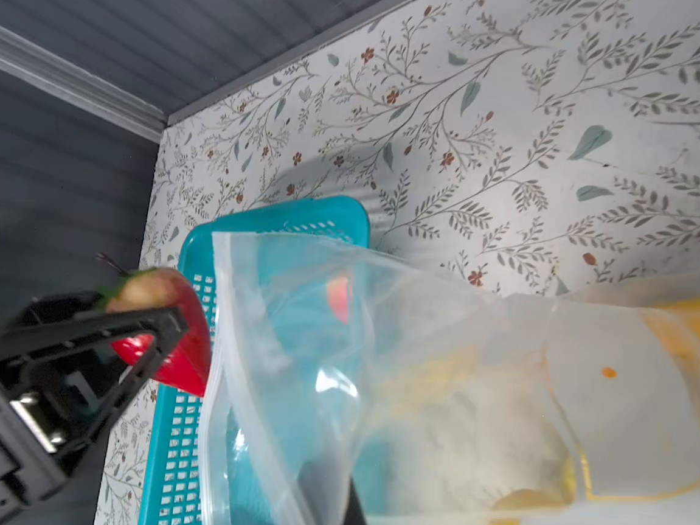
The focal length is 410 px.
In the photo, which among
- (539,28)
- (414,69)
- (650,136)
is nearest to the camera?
(650,136)

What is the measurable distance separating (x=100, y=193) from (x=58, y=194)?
7.0 centimetres

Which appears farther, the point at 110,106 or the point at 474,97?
the point at 110,106

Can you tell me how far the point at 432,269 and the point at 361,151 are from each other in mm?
162

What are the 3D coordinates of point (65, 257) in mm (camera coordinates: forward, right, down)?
(691, -501, -9)

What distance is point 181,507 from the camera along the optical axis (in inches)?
16.86

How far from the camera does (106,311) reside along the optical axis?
20.4 centimetres

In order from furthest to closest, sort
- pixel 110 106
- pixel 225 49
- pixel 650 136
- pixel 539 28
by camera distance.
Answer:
pixel 110 106, pixel 225 49, pixel 539 28, pixel 650 136

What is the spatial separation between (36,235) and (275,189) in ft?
1.454

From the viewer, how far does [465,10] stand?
0.421 metres

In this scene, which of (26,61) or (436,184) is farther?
(26,61)

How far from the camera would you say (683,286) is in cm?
28.1

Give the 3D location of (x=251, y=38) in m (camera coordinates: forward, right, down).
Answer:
(0.606, -0.151, -0.319)

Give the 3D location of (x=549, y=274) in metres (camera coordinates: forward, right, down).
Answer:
(0.330, 0.154, 0.008)

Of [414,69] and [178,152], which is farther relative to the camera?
[178,152]

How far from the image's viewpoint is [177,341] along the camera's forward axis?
0.678 feet

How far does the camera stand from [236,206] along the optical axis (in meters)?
0.592

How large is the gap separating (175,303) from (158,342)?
2.0cm

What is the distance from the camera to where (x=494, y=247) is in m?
0.358

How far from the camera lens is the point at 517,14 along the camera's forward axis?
38.6 cm

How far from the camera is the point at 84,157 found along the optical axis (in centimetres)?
72.4

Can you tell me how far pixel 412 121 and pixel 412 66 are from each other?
0.064m

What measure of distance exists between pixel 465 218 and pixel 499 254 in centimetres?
4.5
